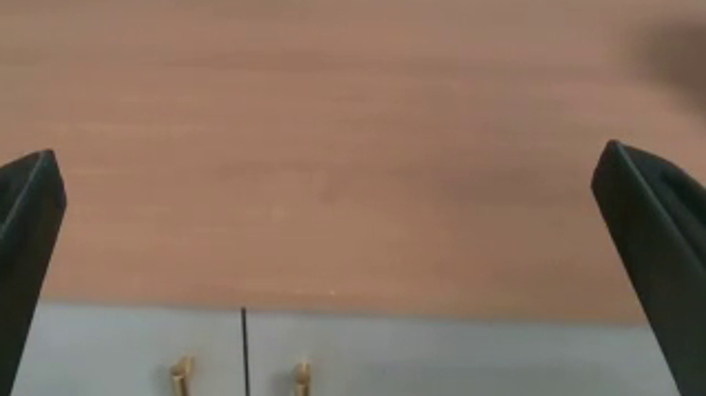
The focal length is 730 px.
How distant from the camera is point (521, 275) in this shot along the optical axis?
42.9cm

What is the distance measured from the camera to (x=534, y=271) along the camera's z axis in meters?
0.433

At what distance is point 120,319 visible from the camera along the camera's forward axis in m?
0.417

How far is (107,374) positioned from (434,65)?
0.354 m

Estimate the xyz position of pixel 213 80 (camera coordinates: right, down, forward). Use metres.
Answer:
(-0.110, -0.092, 0.560)

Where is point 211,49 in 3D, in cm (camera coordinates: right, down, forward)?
(-12.0, -12.5, 60.0)

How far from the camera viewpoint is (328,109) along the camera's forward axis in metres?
0.543

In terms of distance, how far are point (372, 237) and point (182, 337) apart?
5.19 inches

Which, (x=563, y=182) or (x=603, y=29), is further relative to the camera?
(x=603, y=29)

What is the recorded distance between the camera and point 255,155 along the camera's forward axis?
0.491m

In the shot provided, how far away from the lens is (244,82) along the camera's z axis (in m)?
0.564

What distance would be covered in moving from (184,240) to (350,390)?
157 mm

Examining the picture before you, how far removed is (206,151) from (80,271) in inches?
5.15

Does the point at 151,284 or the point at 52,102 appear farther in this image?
the point at 52,102

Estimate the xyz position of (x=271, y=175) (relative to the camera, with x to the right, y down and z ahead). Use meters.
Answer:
(-0.055, -0.015, 0.476)

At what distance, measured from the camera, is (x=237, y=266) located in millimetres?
410

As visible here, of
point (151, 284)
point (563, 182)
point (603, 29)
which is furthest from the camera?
point (603, 29)

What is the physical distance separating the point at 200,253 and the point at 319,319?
80 mm

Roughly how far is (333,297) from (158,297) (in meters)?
0.097

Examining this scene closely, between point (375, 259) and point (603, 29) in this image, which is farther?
point (603, 29)

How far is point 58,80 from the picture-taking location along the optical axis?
0.544 m

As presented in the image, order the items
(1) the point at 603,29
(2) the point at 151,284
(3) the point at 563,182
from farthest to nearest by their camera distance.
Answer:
(1) the point at 603,29 → (3) the point at 563,182 → (2) the point at 151,284

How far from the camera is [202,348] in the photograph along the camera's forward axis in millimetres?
447
